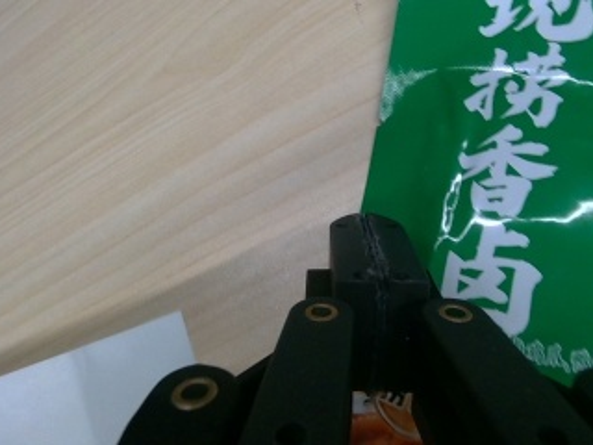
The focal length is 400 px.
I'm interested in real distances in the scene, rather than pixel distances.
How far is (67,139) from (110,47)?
0.142 ft

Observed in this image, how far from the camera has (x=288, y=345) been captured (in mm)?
64

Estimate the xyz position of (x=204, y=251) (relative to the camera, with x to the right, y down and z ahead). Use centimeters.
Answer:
(-3.0, 1.0, 13.6)

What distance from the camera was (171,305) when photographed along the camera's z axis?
0.14m

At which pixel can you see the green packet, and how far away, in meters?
[575,184], 0.096 meters

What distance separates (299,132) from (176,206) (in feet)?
0.17

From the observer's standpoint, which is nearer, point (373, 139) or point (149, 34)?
point (373, 139)

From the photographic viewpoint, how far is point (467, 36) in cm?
11.4

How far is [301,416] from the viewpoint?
4.9cm

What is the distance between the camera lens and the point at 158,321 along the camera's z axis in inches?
5.36

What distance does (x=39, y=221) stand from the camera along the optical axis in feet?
0.55

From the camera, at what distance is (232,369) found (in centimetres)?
12.3

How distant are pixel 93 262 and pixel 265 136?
0.08 m

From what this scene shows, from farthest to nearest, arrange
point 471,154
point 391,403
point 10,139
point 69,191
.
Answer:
point 10,139
point 69,191
point 471,154
point 391,403

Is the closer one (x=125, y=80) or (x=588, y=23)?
(x=588, y=23)

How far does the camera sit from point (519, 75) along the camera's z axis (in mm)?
106

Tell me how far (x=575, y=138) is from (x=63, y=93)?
0.19 m

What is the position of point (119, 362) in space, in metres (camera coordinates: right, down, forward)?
(-0.058, 0.047, 0.138)
